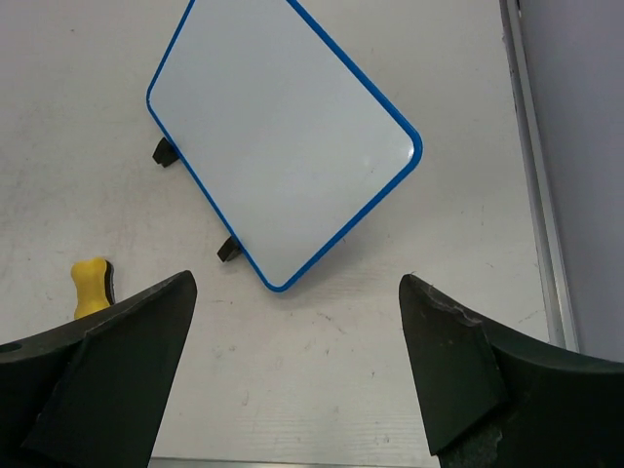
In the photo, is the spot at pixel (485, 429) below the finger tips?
Yes.

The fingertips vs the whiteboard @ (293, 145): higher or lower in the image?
Lower.

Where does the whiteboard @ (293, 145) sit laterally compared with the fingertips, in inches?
0.5 in to the left.

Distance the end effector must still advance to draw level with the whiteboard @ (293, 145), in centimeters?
20.5 cm.

